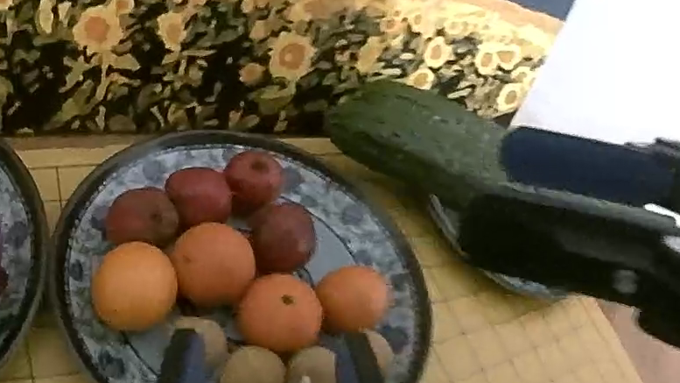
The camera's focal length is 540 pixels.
Prompt: How wide should I open the fingers to get around the orange @ (135, 281)? In inches, please. Number only.
Response: 1.3

Prompt: Depth of the fruit plate @ (354, 230) from the viewer? In inches, please. Number only.
Response: 11.1

